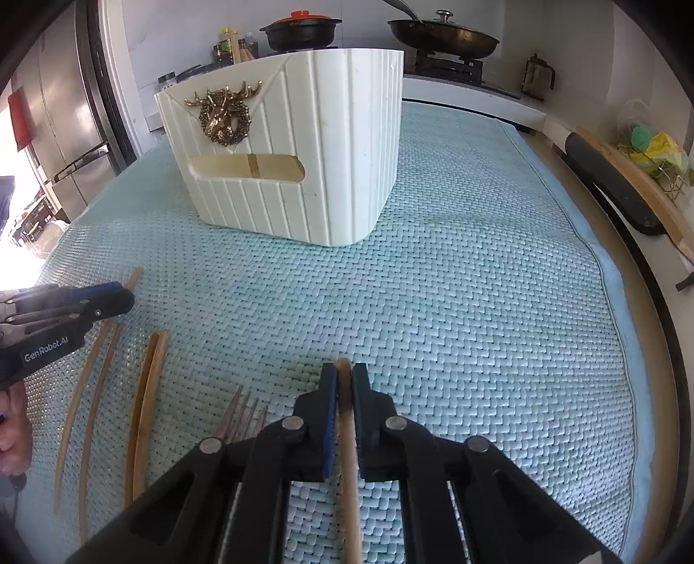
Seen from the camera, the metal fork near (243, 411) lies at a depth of 11.5 centimetres.
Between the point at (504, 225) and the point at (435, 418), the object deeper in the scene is the point at (504, 225).
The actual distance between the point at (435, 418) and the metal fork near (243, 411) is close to 9.2 centimetres.
